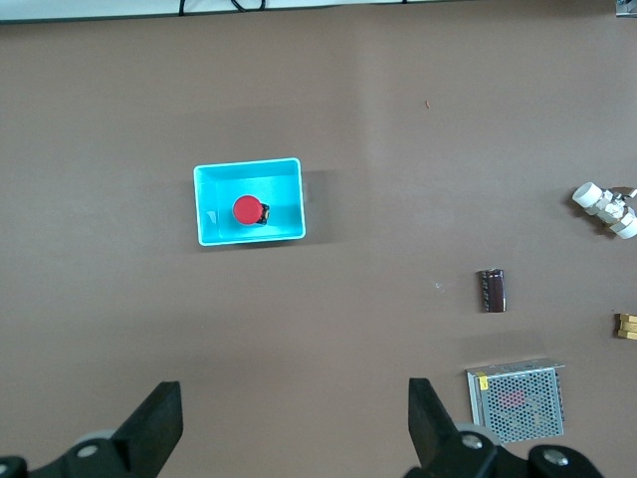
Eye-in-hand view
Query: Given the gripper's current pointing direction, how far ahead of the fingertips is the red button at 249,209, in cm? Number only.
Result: 35.0
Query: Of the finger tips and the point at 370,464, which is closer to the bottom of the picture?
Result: the point at 370,464
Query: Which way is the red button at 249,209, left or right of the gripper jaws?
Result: left
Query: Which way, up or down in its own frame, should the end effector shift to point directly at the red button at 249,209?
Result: up
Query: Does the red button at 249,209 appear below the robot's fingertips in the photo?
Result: no
